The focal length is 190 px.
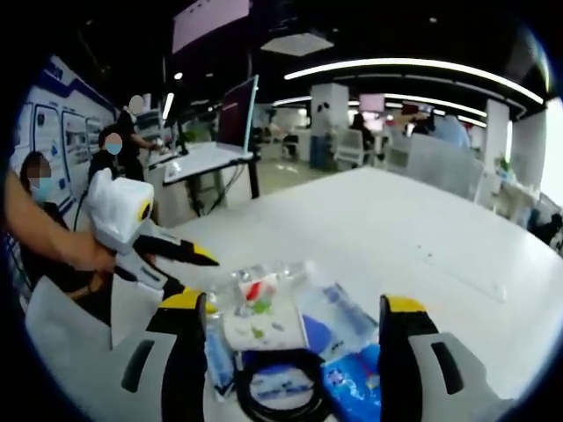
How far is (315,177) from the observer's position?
3259 mm

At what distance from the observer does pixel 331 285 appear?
283 millimetres

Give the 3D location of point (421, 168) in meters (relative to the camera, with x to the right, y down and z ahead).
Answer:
(0.803, -0.282, 0.909)

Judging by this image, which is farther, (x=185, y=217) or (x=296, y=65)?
(x=296, y=65)

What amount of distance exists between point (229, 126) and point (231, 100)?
10.5 centimetres

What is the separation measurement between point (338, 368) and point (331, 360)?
0.54 inches

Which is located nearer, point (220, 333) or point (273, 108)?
point (220, 333)

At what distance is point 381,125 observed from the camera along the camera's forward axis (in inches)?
112.05

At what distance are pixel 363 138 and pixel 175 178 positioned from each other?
282.7 centimetres

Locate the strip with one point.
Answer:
(462,272)

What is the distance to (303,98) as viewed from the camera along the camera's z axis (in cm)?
493.8

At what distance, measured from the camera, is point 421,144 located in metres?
0.882

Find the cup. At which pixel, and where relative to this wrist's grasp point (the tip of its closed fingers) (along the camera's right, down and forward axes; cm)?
(259, 321), offset (-4.1, 5.0, 3.2)

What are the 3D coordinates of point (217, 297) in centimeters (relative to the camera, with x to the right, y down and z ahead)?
(-11.6, 13.3, 26.1)

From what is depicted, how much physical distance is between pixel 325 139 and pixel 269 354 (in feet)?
11.833

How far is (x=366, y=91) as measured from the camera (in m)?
4.530

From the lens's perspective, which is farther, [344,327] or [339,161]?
[339,161]

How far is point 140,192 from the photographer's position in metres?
0.146

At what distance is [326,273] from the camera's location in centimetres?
30.7
